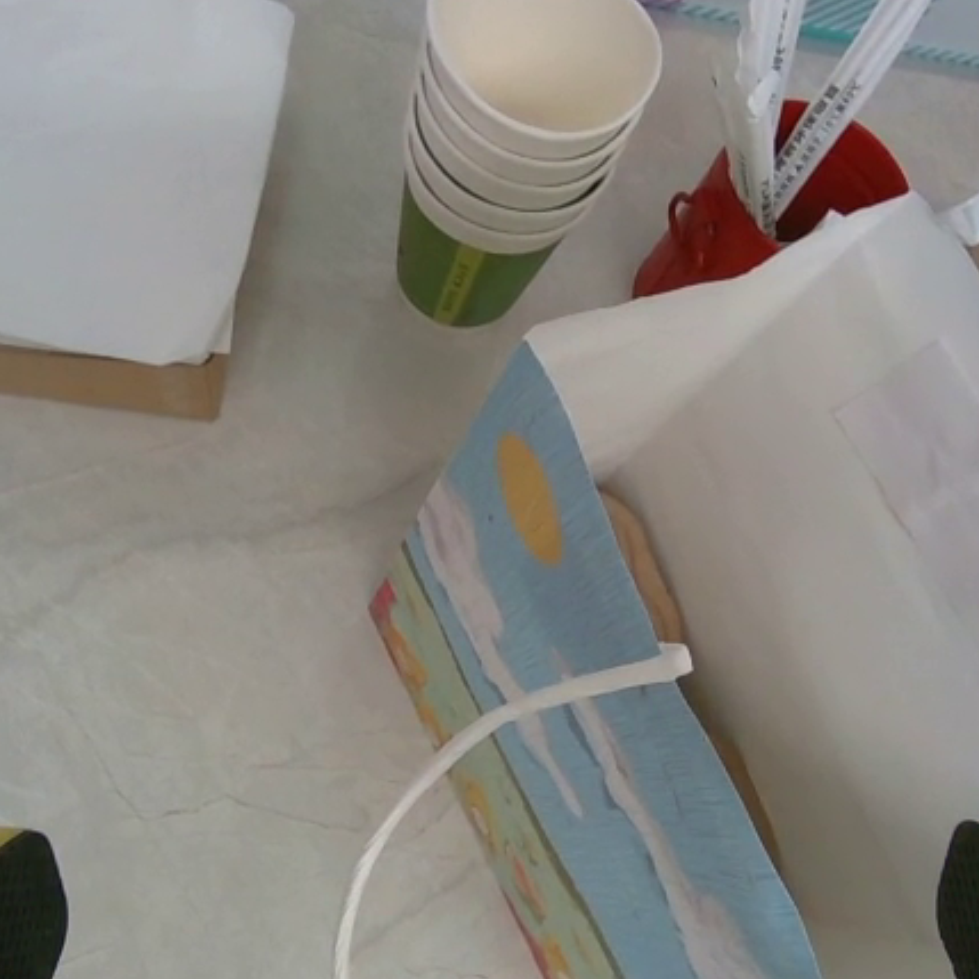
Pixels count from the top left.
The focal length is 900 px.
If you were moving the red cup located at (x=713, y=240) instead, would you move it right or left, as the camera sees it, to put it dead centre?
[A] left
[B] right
A
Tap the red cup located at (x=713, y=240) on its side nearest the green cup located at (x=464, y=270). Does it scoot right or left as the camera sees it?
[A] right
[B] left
A
